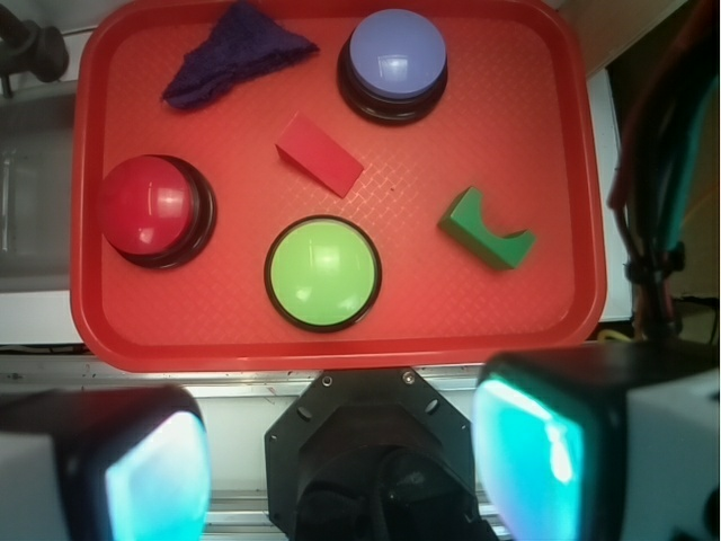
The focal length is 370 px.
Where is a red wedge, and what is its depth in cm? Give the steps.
Pixel: (321, 153)
Endpoints: (285, 129), (353, 182)
Size in pixels = sqrt((353 - 285)**2 + (182 - 129)**2) = 86 px
Real size ~ 6.3 cm
Depth = focal length * real size / size in pixels = 370 * 6.3 / 86 = 27.1 cm
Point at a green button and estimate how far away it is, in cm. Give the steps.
Pixel: (323, 273)
Endpoints: (265, 274), (380, 274)
Size in pixels = 380 - 265 = 115 px
Real size ~ 8.0 cm
Depth = focal length * real size / size in pixels = 370 * 8.0 / 115 = 25.7 cm
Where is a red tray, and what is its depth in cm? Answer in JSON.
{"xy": [564, 170], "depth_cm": 29.8}
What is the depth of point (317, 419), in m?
0.268
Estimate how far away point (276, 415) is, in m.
0.283
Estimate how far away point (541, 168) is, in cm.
29.7
